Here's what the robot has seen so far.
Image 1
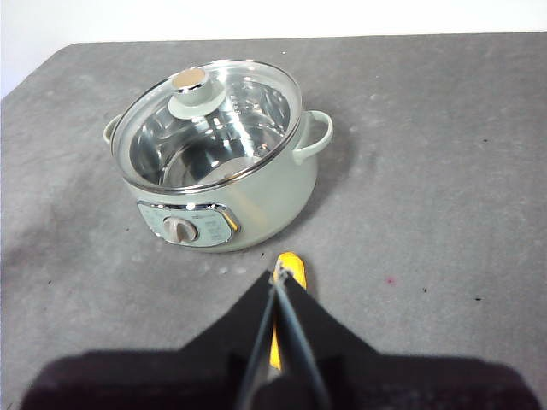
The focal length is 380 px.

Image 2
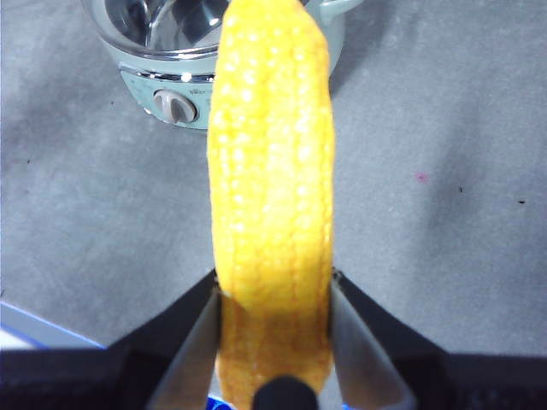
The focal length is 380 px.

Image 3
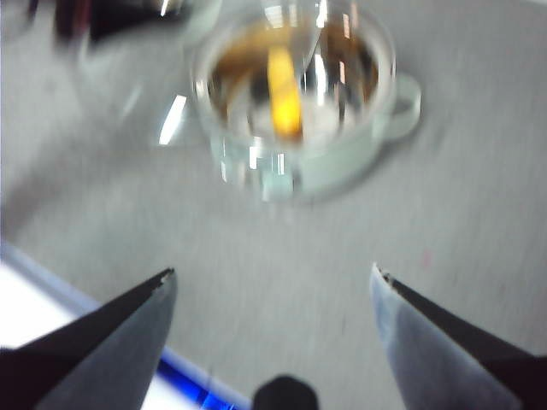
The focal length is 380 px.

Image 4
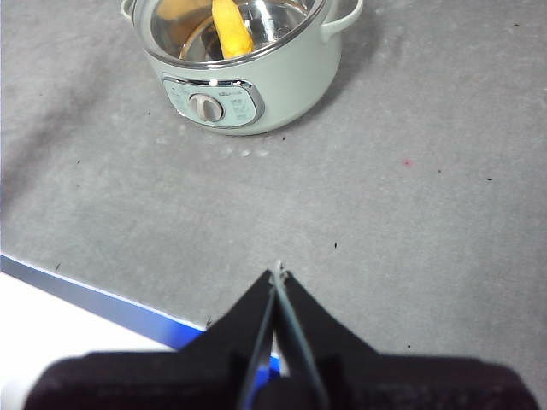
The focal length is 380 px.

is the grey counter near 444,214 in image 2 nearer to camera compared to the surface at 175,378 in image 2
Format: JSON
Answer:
{"value": false}
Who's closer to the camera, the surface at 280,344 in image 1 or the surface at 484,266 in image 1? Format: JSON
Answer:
{"value": "surface at 280,344 in image 1"}
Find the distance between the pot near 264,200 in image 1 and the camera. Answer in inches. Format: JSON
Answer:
{"value_in": 16.9}
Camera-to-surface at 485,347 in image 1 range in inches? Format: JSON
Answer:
{"value_in": 14.7}
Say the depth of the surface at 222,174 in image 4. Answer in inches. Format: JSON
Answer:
{"value_in": 19.8}
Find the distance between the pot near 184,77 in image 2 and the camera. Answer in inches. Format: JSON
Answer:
{"value_in": 12.7}
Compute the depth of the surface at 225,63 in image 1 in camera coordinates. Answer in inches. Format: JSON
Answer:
{"value_in": 20.3}
